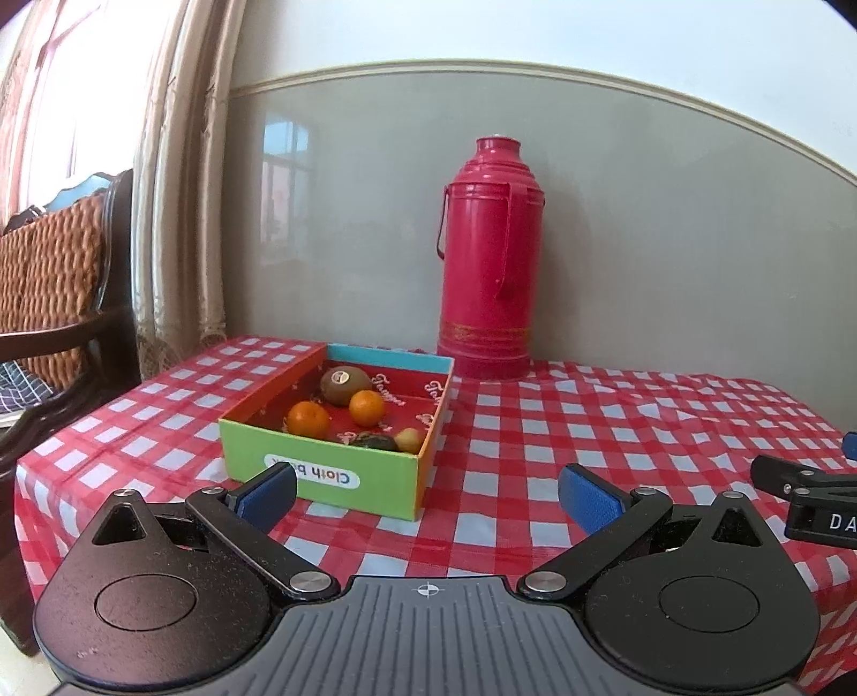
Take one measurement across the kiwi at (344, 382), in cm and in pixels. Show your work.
True size ≈ 5.6 cm
Edge pixels: (323, 397), (362, 370)
Apparent size = √((362 - 323)² + (397 - 370)²) = 47 px
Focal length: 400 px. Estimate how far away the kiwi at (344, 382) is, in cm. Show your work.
Depth = focal length × true size / apparent size = 400 × 5.6 / 47 = 47.7 cm
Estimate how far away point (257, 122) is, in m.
0.675
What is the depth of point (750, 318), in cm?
62.7
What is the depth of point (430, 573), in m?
0.235
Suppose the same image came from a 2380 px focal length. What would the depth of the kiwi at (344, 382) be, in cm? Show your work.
Depth = focal length × true size / apparent size = 2380 × 5.6 / 47 = 283.6 cm
